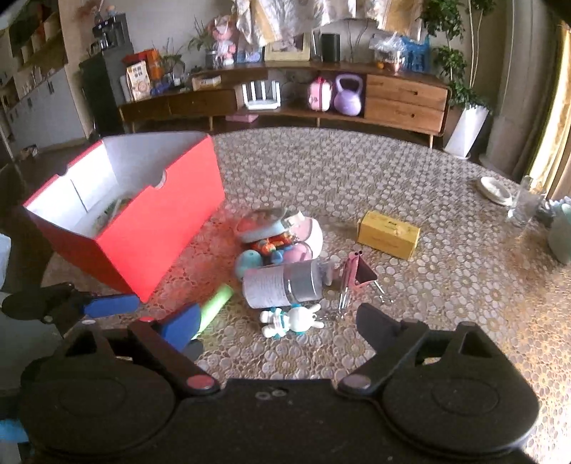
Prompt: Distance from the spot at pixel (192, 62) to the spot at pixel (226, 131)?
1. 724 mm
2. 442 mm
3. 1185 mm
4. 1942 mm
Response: 1

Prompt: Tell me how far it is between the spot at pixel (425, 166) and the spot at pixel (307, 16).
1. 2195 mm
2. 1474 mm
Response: 2

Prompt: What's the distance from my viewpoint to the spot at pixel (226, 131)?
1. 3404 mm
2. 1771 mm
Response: 2

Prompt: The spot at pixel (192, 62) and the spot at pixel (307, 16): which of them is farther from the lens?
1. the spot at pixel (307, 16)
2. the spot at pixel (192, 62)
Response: 2

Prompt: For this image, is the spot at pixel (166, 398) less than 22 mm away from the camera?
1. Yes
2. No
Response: 2

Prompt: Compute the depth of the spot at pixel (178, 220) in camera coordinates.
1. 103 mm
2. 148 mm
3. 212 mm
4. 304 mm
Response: 4

